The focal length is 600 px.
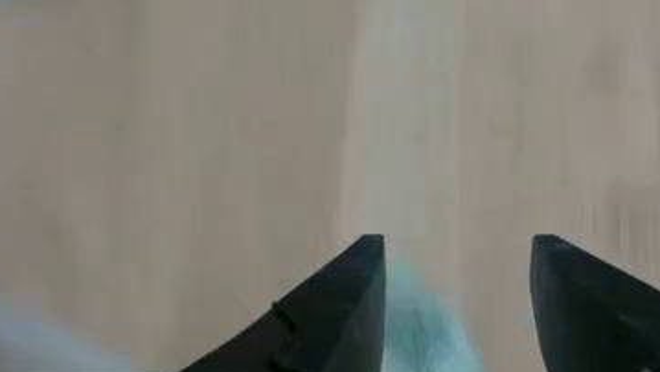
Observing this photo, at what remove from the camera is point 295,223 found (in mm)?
190

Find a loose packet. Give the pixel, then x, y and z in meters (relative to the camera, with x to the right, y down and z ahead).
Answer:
(429, 348), at (0.032, 0.051, 0.186)

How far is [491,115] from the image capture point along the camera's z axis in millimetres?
215

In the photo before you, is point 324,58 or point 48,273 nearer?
point 48,273

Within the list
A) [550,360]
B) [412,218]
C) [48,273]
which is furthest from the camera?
[412,218]

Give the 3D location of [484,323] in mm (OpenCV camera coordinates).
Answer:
(51, 45, 193)

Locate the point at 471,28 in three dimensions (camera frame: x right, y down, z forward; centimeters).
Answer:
(5.5, -6.2, 22.4)

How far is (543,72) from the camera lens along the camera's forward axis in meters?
0.225

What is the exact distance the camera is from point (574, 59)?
230mm

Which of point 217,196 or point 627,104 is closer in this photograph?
point 217,196

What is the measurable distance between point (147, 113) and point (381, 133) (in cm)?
7.6

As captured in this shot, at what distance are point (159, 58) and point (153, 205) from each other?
0.049 meters

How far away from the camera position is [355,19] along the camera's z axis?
0.215 metres

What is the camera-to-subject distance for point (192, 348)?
17.5 cm

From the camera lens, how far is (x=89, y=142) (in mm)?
186

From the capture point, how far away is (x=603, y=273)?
83mm

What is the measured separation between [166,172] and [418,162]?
3.23 inches
